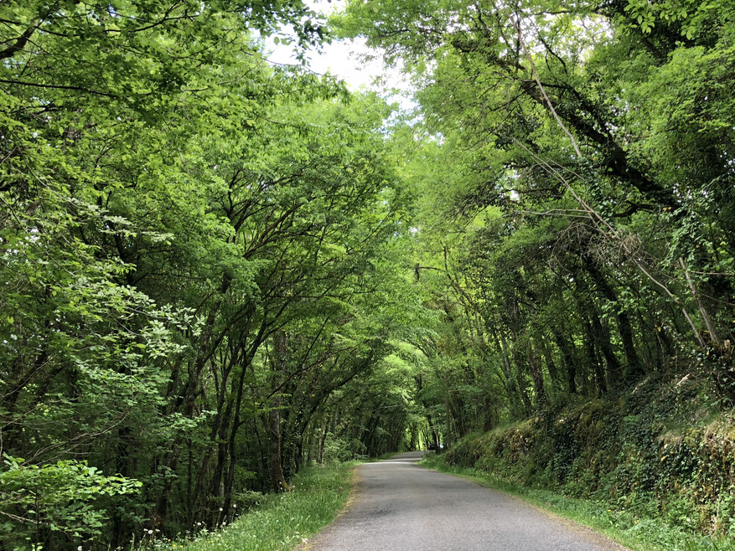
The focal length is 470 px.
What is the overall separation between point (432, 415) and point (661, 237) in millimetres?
33689

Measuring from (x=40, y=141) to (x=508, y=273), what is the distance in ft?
33.8

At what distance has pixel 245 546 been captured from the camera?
6619 millimetres

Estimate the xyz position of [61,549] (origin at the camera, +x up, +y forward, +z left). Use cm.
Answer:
(-746, 1254, 831)

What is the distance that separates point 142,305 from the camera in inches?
277

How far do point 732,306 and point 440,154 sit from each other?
6696mm

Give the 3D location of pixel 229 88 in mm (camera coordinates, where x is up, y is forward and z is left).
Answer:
(1997, 5117, 1485)

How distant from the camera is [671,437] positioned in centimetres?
861

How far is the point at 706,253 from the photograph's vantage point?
28.5 ft

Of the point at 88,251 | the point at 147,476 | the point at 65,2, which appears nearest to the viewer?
the point at 65,2

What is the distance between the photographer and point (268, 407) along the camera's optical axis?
14.3m

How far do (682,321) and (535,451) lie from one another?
591 cm

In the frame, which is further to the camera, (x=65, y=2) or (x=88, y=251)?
(x=88, y=251)

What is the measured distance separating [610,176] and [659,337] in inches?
198

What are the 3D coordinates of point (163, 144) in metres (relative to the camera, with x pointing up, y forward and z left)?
(1.50, 5.48, 2.35)

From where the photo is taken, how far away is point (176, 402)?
544 inches

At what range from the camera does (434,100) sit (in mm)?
10589

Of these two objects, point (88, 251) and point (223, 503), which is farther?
point (223, 503)

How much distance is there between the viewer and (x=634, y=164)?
9.99 metres

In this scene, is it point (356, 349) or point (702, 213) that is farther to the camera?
point (356, 349)

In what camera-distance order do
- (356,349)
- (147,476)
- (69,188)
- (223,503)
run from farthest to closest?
(356,349) > (223,503) > (147,476) > (69,188)

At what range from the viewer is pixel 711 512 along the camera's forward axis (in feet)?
22.6

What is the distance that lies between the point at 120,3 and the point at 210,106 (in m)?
1.16
